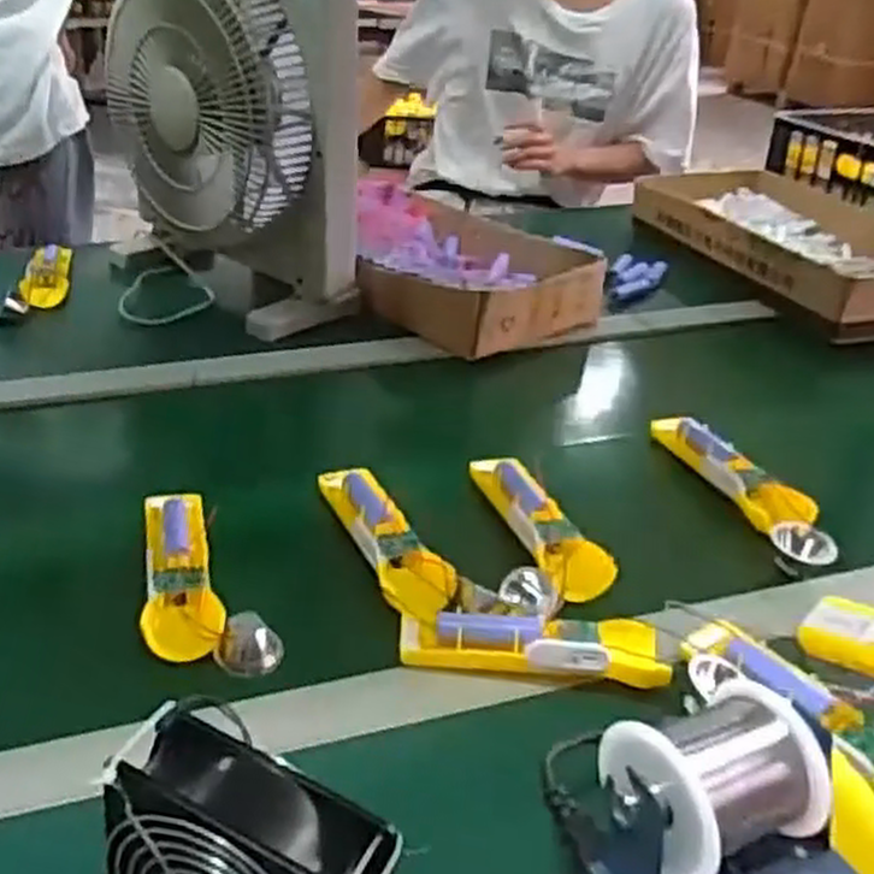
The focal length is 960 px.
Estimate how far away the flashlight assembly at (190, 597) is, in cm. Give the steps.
Edge pixels: (147, 496), (249, 677)
Real span ≈ 14.6 cm
Apparent span = √((249 - 147)² + (677 - 496)²) = 208 px
Distance = focal length × real span / apparent span = 960 × 14.6 / 208 = 67.4 cm
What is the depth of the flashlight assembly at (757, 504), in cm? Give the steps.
Edge pixels: (678, 416), (828, 567)
Real span ≈ 17.7 cm
Apparent span = √((828 - 678)² + (567 - 416)²) = 213 px
Distance = focal length × real span / apparent span = 960 × 17.7 / 213 = 79.8 cm
